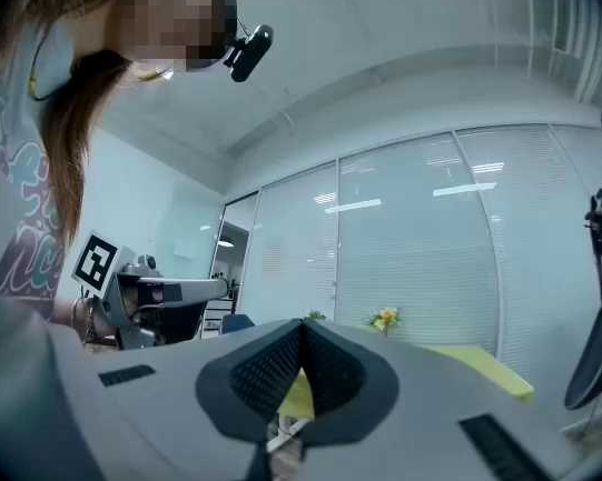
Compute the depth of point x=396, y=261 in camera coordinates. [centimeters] About 102.1 centimeters from the camera.
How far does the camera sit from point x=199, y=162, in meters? Somewhere near 2.362 meters.
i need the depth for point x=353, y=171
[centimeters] It's about 140.5 centimeters away.
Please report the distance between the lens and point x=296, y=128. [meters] Its depth is about 2.095 meters.
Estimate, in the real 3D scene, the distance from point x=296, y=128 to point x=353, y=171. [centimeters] Around 130.0 centimeters, point to point.
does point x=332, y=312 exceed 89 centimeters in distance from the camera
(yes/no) Yes.
